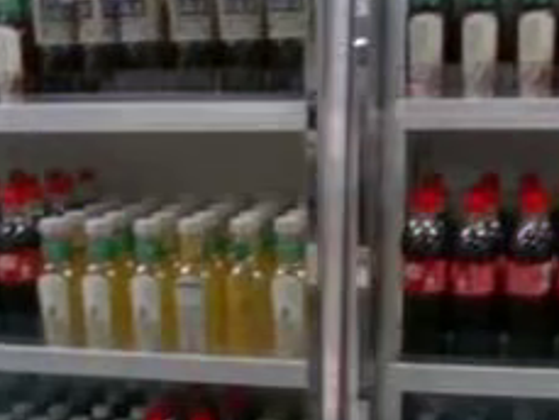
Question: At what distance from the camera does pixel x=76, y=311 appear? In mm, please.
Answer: 1234 millimetres

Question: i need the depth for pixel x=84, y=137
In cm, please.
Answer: 152.0 centimetres

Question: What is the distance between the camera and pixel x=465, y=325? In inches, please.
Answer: 42.5 inches

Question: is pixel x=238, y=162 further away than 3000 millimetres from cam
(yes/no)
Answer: no

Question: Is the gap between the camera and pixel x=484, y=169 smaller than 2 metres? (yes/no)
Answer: yes

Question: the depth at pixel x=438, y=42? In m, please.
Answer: 1.089 metres

